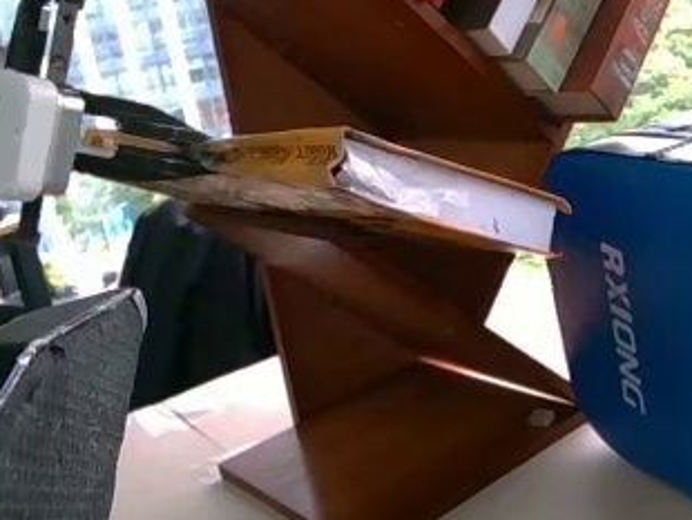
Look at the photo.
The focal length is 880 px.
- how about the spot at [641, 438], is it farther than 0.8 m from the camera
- nope
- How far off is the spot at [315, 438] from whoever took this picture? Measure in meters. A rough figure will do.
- 0.56 m
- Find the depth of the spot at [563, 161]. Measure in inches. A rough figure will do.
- 16 in
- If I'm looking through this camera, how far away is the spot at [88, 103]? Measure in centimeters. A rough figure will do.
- 38 cm
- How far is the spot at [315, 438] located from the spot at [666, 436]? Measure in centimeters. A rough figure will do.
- 22 cm
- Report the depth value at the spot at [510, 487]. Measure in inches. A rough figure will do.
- 19 in
